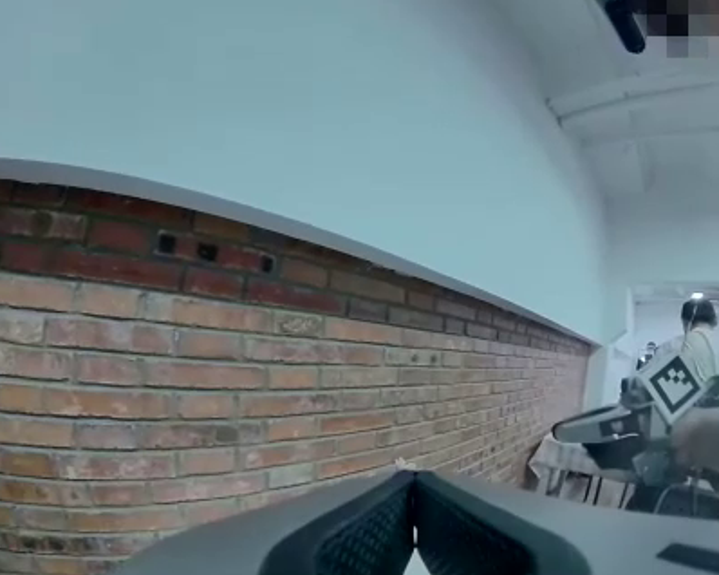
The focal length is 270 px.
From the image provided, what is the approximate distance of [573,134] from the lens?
5.509ft

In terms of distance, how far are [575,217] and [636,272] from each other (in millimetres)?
1402

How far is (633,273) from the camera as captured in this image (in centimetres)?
193.0

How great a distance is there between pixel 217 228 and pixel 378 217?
319 mm

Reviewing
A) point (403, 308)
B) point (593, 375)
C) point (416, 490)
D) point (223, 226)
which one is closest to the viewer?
point (416, 490)

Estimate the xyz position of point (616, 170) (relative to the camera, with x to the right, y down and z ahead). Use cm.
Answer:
(234.9, -124.6, 188.6)

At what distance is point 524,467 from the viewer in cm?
122.3

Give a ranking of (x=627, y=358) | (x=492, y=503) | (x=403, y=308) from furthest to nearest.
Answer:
(x=627, y=358) > (x=403, y=308) > (x=492, y=503)

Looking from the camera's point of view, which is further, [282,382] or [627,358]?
[627,358]

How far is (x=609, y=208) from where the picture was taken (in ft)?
7.335

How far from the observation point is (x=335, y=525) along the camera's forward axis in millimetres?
59

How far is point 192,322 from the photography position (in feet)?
1.589

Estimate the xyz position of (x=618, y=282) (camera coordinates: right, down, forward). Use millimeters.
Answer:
(2540, -162, 2022)

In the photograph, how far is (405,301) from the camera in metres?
0.778

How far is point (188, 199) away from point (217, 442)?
445 millimetres

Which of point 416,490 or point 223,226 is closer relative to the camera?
point 416,490

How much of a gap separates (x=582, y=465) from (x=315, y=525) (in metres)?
1.766

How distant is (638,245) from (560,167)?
5.539ft

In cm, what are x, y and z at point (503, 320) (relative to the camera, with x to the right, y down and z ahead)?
(62.8, 13.3, 108.7)

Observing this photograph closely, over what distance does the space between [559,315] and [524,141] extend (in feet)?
2.824

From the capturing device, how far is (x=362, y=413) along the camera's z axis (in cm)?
66.2

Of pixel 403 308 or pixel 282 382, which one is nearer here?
pixel 282 382

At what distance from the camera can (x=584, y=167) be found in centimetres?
179.1
